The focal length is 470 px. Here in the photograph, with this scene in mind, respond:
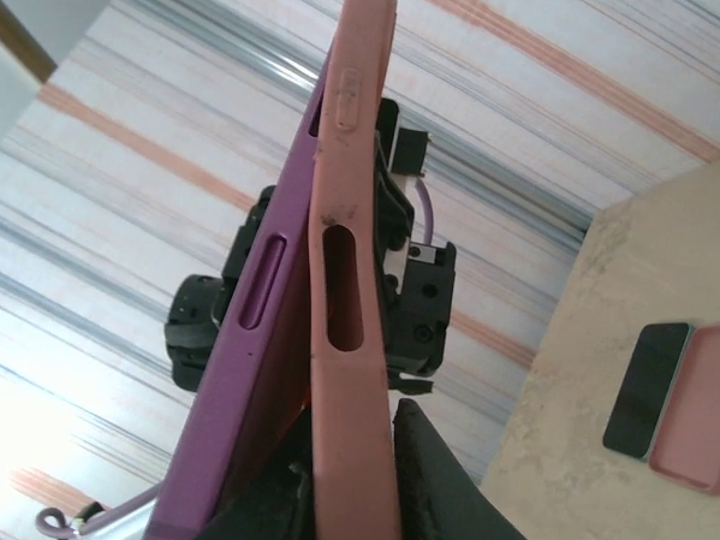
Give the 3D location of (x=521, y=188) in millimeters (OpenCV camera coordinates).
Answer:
(287, -146, 840)

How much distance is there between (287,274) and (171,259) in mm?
746

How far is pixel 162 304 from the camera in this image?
2.495 feet

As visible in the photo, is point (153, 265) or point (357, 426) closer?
point (357, 426)

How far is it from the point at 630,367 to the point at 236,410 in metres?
0.56

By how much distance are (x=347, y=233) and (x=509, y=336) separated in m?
0.80

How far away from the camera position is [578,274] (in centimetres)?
76.4

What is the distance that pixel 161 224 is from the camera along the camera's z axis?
77.9 cm

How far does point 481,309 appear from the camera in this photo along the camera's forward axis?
0.83 metres

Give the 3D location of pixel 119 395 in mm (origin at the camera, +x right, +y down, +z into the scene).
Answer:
(-373, 194, 732)

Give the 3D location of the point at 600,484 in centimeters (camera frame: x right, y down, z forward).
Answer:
(25.1, 22.3, 49.4)

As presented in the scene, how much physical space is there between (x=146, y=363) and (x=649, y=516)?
68.0 cm

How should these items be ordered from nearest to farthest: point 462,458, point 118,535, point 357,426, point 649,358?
1. point 357,426
2. point 118,535
3. point 649,358
4. point 462,458

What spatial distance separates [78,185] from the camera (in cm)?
76.9

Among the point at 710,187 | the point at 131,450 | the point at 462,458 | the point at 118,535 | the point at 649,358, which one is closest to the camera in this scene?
the point at 118,535

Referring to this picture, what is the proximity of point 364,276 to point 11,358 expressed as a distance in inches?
33.20

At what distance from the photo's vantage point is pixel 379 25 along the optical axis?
10.7cm

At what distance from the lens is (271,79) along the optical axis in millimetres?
841

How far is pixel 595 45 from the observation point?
0.53 meters

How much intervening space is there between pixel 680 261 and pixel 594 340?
0.15 m

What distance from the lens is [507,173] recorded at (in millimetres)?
836

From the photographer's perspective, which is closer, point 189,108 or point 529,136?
point 529,136

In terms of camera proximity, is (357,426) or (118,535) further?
(118,535)
